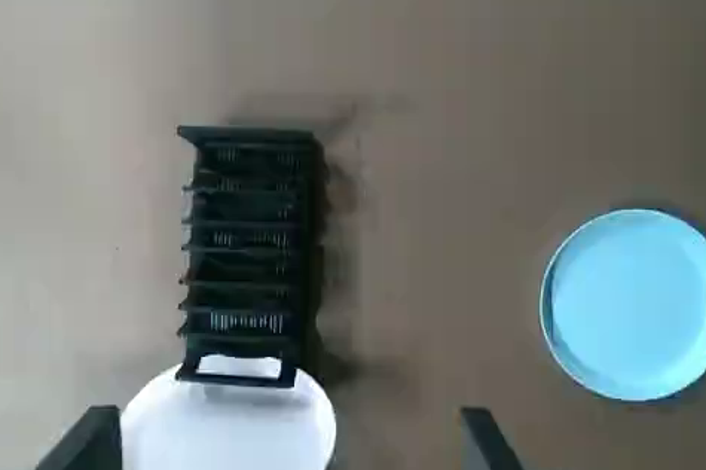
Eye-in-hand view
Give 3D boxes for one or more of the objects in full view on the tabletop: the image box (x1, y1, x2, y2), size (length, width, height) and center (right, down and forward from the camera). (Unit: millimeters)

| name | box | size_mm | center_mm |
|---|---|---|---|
| black dish rack | [177, 126, 326, 388] | [236, 127, 54] | [-96, 21, 548] |

